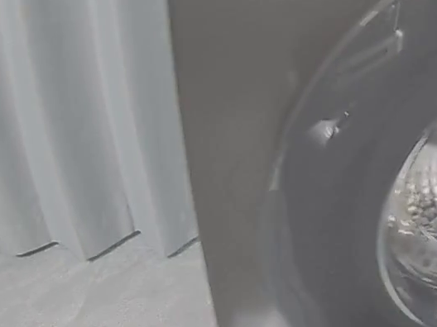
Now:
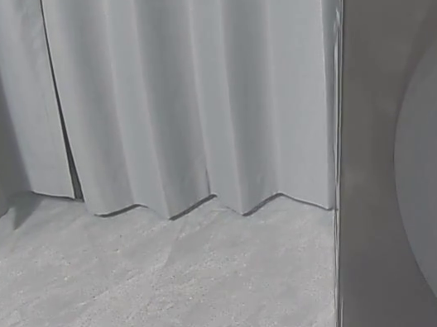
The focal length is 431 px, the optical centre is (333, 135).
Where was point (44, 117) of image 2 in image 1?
out of view
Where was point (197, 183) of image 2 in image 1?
[117, 219]
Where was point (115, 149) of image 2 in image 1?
[23, 183]
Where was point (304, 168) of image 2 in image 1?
hidden
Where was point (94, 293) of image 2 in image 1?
out of view
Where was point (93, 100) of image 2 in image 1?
out of view
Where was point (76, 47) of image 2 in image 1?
out of view
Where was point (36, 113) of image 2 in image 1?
out of view
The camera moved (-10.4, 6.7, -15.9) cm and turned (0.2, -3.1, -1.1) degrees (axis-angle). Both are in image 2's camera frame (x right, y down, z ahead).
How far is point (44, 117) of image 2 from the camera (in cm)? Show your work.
Match in image 1: out of view, so can't triangulate
Estimated depth ≈ 101.2 cm
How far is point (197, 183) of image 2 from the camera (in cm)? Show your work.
Match in image 1: (117, 219)
Lens distortion: too large to triangulate
Estimated depth ≈ 116.1 cm
